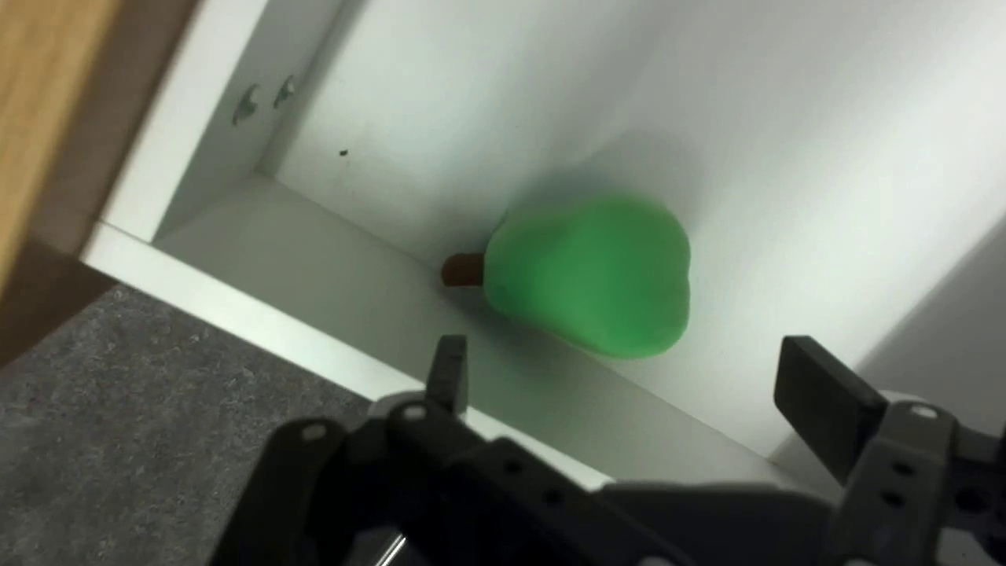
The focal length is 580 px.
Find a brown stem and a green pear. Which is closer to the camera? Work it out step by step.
Brown stem: pixel (463, 270), depth ≈ 23.9 cm
Green pear: pixel (589, 276), depth ≈ 20.3 cm
Comparison: 20.3 < 23.9
Closer to the camera: green pear
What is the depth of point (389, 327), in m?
0.186
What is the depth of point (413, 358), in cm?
17.9
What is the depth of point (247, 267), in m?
0.166
